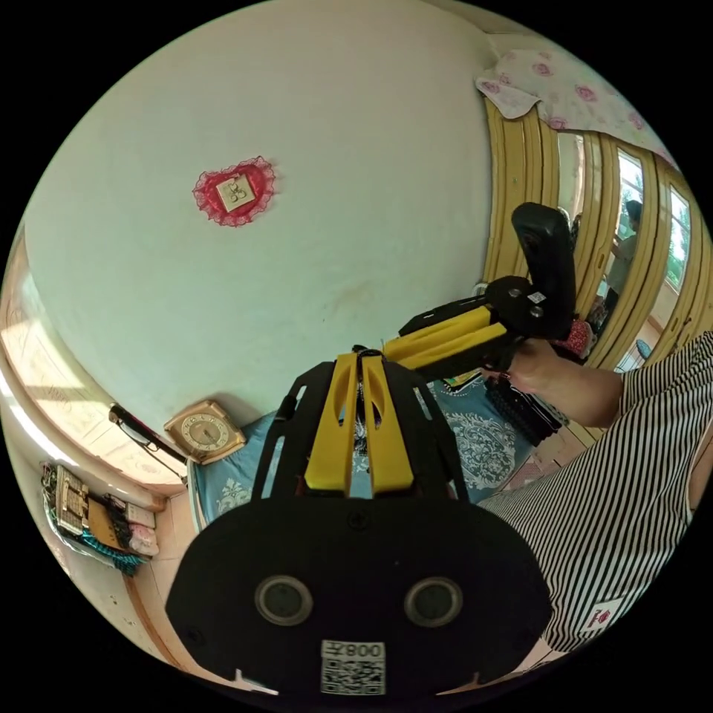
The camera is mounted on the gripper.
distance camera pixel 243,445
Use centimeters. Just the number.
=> 127.8
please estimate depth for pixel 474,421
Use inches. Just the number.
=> 44.9
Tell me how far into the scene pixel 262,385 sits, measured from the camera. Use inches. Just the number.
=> 49.8
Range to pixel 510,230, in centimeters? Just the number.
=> 119.6
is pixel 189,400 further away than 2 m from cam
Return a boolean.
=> false
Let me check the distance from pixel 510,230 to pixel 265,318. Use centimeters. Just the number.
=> 189.3
